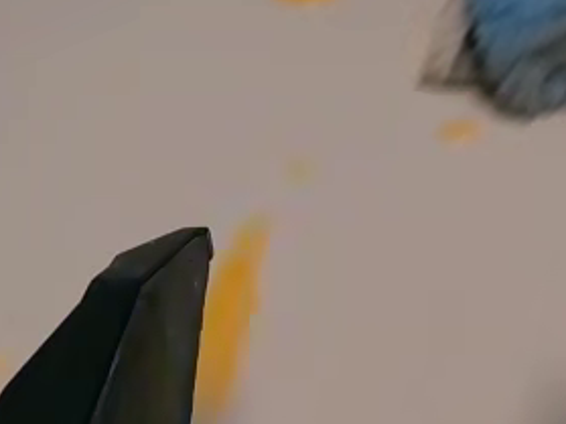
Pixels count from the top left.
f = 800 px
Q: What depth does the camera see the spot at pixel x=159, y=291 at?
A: About 10 cm.
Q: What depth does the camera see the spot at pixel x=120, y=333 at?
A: About 9 cm.
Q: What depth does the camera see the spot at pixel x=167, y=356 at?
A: About 11 cm.
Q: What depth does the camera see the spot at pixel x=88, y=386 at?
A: About 8 cm.
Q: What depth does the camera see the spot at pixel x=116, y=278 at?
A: About 10 cm.
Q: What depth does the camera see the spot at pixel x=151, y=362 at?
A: About 10 cm.
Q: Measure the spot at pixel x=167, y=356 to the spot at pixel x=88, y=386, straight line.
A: About 2 cm.
